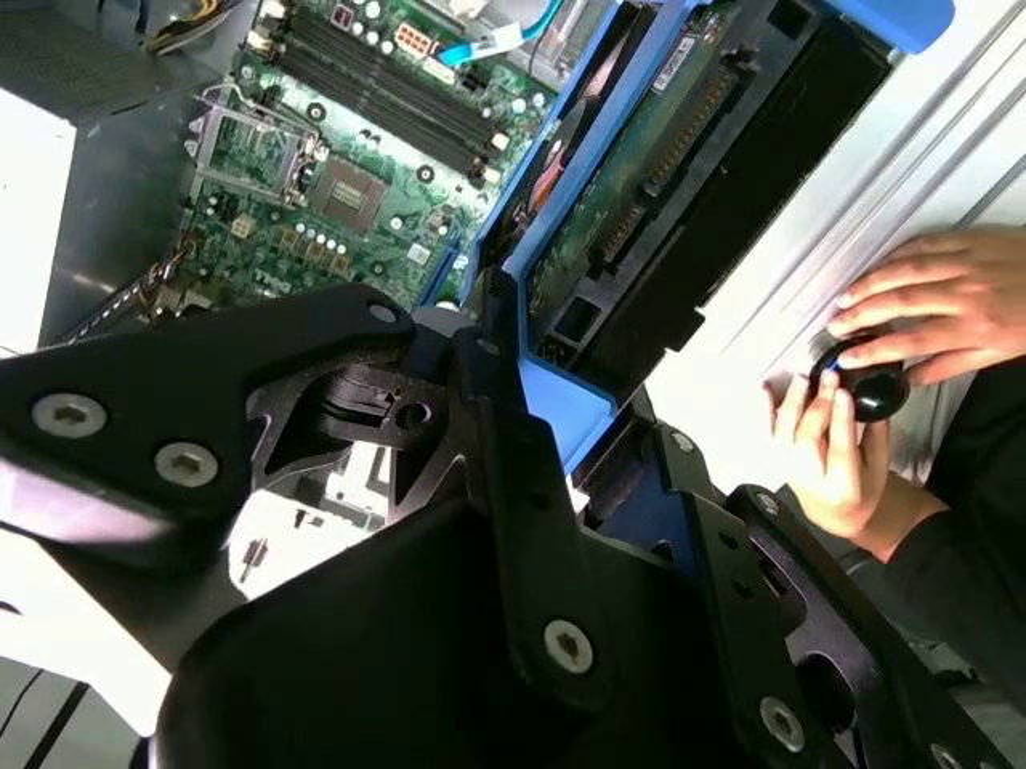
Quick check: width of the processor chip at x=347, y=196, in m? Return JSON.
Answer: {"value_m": 0.041}
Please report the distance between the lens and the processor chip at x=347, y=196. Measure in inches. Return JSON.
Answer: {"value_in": 16.2}
